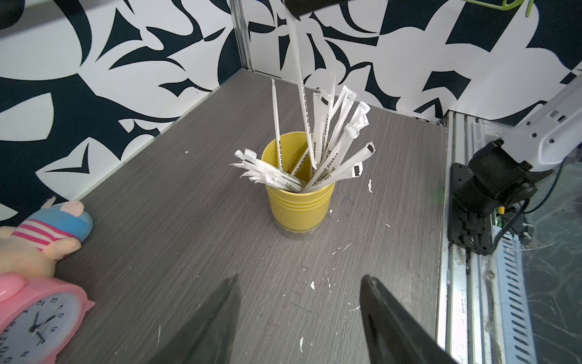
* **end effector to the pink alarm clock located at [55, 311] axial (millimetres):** 109
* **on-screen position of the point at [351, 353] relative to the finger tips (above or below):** below
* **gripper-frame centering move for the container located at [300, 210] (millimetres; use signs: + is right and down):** [6, 90]
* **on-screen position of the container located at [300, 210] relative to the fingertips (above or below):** above
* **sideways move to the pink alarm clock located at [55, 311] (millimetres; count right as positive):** -333
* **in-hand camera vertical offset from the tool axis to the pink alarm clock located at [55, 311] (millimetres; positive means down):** 197
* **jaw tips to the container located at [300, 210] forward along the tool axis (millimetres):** 182
